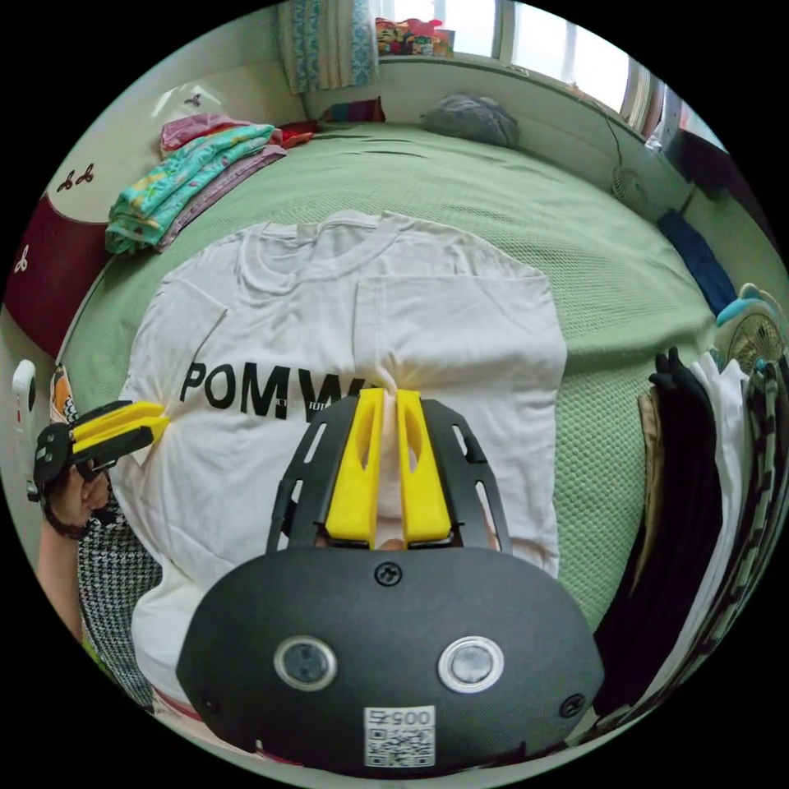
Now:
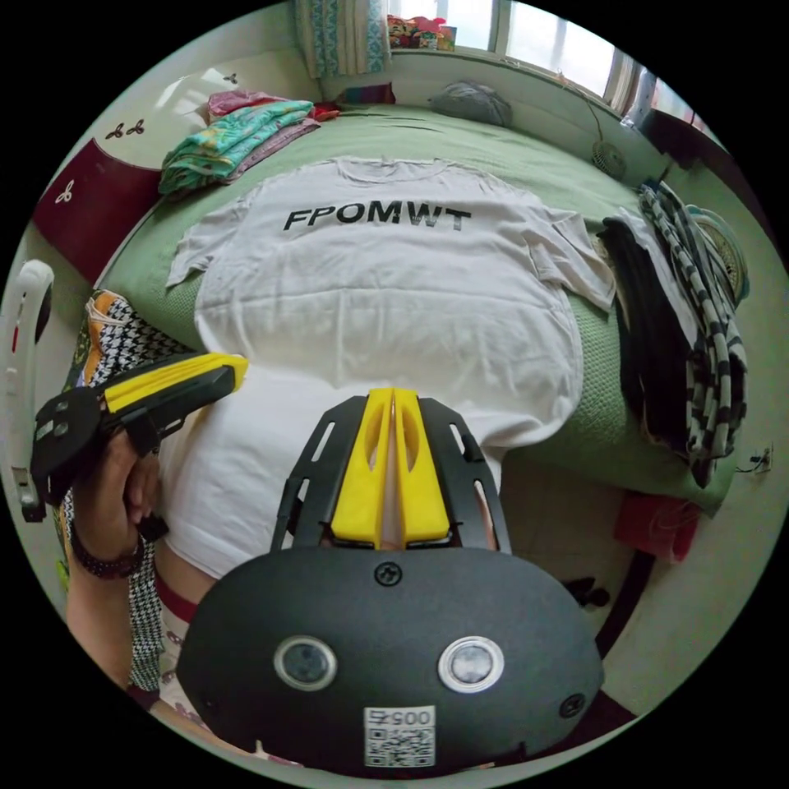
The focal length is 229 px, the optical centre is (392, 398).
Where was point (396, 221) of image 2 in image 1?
[282, 417]
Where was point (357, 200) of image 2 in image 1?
[234, 353]
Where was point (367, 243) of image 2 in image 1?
[236, 476]
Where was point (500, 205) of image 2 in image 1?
[490, 363]
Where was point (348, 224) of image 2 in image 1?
[219, 414]
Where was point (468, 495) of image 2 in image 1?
on the gripper
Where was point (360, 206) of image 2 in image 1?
[233, 375]
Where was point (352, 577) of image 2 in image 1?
on the gripper
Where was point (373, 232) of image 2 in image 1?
[246, 445]
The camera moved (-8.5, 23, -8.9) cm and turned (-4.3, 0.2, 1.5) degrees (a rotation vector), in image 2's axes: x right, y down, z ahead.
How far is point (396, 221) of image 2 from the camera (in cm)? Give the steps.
Match in image 1: (282, 417)
Lens distortion: too large to triangulate
Estimated depth: about 24.3 cm
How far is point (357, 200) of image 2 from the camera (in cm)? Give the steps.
Match in image 1: (234, 353)
Lens distortion: too large to triangulate
Estimated depth: about 24.8 cm
